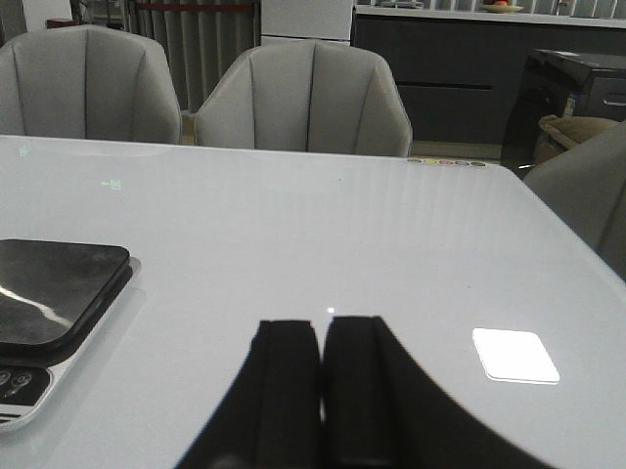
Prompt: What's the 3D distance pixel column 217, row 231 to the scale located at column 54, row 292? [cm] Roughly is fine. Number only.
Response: 22

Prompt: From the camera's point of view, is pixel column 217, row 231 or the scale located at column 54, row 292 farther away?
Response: pixel column 217, row 231

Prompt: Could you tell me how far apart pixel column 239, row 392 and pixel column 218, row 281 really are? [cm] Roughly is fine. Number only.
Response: 41

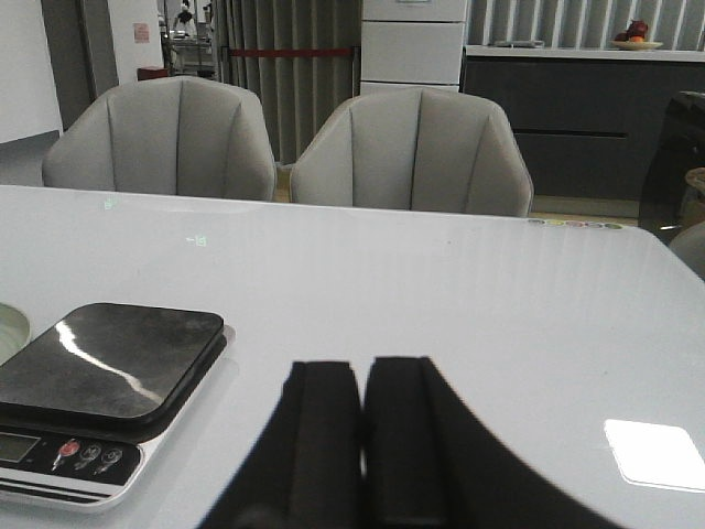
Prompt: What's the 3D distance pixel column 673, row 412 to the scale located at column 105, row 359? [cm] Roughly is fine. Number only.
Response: 44

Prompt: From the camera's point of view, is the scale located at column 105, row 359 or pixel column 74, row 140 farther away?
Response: pixel column 74, row 140

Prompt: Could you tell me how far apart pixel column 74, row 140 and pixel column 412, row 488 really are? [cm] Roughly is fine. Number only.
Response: 127

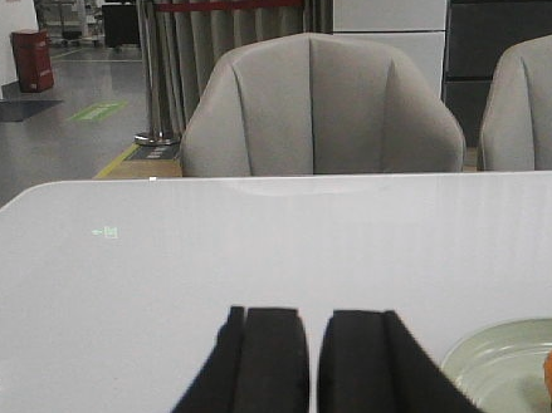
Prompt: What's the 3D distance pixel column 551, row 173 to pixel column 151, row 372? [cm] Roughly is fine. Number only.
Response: 65

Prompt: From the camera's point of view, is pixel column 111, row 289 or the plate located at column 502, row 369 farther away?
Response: pixel column 111, row 289

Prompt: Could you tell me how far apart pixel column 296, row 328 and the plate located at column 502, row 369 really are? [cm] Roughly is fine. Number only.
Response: 35

